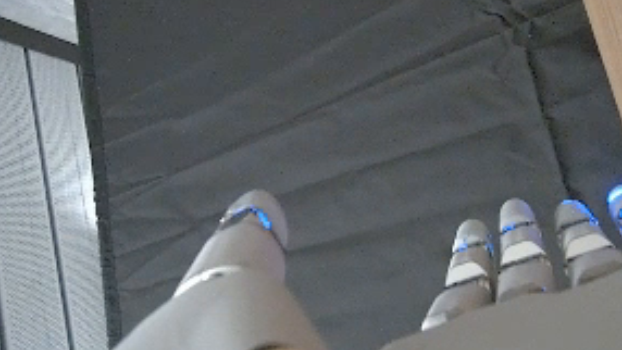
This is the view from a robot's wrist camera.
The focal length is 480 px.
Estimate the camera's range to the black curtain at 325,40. Approximately 2.4 feet.
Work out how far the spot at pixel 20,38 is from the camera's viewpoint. Approximately 5.9 feet.
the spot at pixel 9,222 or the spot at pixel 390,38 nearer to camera The spot at pixel 390,38.
